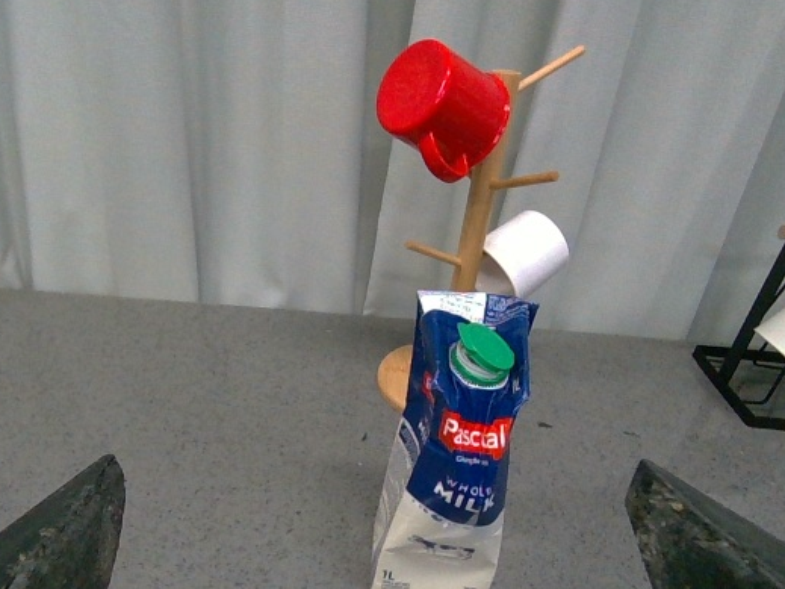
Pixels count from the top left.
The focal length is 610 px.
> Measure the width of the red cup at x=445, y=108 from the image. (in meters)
Around 0.092 m, I'd say.
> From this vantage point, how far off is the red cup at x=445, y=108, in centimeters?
About 39.9 cm from the camera.
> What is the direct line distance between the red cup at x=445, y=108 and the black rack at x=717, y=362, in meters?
My estimate is 0.484 m.
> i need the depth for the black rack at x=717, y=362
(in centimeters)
That's 67.1 cm.
